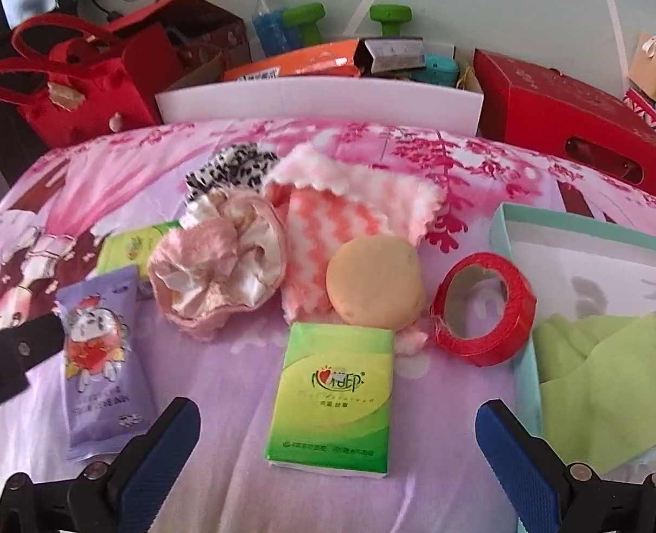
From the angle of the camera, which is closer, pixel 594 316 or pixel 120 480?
pixel 120 480

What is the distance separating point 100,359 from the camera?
13.7cm

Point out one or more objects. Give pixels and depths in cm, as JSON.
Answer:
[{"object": "wipes pack", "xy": [100, 354], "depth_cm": 13.8}, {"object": "towel", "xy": [356, 203], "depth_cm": 18.2}, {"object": "folded cloth", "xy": [600, 387], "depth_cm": 10.1}, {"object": "green tissue pack", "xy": [333, 400], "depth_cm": 11.8}, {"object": "scrunchie", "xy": [221, 265], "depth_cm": 14.7}, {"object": "tray", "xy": [616, 268], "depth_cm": 17.6}]

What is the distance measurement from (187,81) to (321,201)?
0.40 meters

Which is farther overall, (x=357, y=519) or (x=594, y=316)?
(x=594, y=316)

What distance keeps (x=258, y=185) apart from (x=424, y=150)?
0.15 m

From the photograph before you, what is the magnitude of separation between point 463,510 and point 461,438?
0.108 ft

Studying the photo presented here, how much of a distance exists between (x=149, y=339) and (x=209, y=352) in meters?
0.04

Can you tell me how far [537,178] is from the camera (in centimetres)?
24.5

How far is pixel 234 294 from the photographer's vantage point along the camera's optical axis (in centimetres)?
15.2

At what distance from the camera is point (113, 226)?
23.1 cm

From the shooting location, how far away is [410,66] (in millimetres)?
374

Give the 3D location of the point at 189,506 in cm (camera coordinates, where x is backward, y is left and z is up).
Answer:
(-10.5, 6.0, -10.0)

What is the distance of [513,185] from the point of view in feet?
0.78

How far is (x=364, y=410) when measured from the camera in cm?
11.5

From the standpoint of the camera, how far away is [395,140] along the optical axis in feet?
0.93

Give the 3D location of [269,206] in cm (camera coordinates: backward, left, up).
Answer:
(-15.8, 2.8, 2.9)

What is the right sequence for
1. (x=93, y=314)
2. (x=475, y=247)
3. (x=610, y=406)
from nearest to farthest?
(x=610, y=406) → (x=93, y=314) → (x=475, y=247)
